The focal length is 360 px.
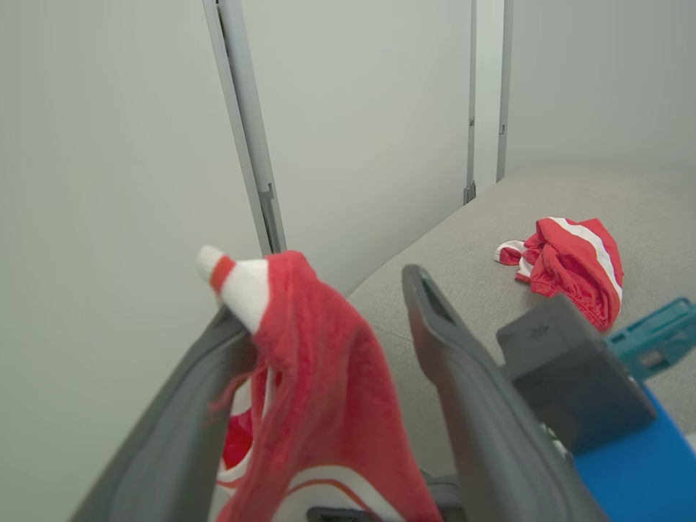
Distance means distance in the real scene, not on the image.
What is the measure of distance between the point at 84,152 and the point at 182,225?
184 millimetres

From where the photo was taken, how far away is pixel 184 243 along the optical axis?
63.2 cm

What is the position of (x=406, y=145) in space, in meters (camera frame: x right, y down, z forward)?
(0.190, -0.374, 1.133)

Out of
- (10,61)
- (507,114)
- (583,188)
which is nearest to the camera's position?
(10,61)

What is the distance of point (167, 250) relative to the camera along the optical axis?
0.610 meters

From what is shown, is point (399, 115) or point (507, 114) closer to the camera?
point (399, 115)

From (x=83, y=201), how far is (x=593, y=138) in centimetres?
145.3

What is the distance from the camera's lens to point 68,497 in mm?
558

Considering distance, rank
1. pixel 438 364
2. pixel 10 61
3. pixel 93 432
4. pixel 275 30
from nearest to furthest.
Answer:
1. pixel 438 364
2. pixel 10 61
3. pixel 93 432
4. pixel 275 30

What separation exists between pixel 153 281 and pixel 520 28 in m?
1.404

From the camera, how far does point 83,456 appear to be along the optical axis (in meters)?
0.569

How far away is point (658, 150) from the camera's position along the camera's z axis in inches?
42.42

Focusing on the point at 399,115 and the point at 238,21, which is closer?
the point at 238,21

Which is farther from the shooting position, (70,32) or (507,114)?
(507,114)

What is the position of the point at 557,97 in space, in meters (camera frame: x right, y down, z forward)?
(0.741, -0.577, 1.217)

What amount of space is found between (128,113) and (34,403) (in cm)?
44.7

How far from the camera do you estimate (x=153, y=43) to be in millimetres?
514

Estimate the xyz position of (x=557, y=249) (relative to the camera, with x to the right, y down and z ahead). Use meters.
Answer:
(0.280, -0.015, 0.471)

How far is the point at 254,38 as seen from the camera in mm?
638

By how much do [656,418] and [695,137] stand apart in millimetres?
1383

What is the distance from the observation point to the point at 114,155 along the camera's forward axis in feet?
1.678

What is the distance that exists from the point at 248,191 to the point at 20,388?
0.475 meters

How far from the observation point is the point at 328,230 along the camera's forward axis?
0.934 meters
